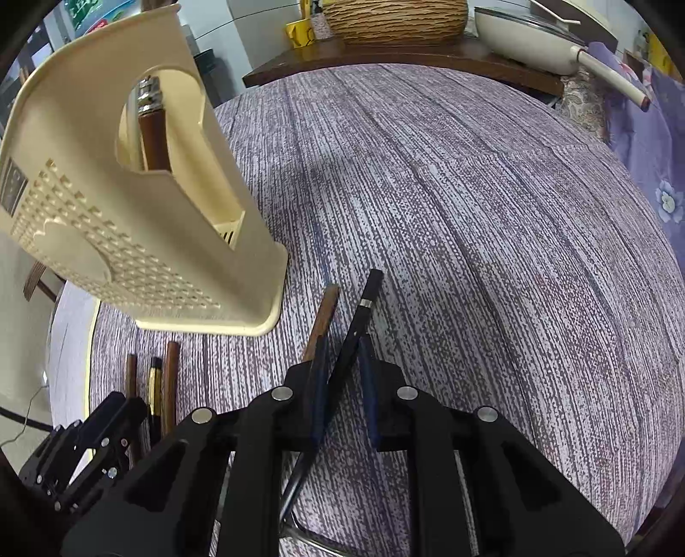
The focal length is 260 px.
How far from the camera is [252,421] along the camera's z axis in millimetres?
64

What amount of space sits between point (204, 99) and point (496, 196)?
185 millimetres

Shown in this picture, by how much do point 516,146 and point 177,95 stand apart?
262 mm

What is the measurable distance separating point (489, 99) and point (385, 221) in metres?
0.262

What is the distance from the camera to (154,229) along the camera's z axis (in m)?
0.063

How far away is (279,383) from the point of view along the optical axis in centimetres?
12.6

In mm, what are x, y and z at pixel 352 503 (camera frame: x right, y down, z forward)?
(4, 106, 89)

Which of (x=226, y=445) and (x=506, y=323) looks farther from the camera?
(x=506, y=323)

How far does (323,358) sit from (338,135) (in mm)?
210

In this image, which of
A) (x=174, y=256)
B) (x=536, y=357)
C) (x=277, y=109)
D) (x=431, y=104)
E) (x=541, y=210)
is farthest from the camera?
(x=277, y=109)

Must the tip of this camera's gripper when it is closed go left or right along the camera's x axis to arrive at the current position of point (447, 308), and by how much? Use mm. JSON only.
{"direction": "right", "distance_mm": 53}

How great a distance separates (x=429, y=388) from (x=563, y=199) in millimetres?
178

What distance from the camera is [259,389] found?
12.6cm

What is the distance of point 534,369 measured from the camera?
0.103 meters

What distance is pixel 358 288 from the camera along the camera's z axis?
145 mm

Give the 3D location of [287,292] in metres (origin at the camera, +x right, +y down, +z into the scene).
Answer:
(-0.033, 0.009, 0.152)

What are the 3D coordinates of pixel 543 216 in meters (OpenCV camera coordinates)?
(0.143, -0.043, 0.145)

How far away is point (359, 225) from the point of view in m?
0.167

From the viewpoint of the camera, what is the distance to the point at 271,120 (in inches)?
10.99

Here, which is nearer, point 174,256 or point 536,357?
point 174,256

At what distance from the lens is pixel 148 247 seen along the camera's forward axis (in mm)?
67

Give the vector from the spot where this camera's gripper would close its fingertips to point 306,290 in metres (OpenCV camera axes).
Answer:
(-0.022, -0.028, 0.021)

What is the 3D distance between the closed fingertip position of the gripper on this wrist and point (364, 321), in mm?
17

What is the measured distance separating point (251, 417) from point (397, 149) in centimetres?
21.4

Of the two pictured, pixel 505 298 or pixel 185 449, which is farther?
pixel 505 298

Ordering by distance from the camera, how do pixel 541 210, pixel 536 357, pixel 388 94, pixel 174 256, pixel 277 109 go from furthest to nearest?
pixel 277 109, pixel 388 94, pixel 541 210, pixel 536 357, pixel 174 256

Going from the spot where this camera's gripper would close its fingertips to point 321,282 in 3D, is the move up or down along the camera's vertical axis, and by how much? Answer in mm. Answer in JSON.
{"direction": "up", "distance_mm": 33}
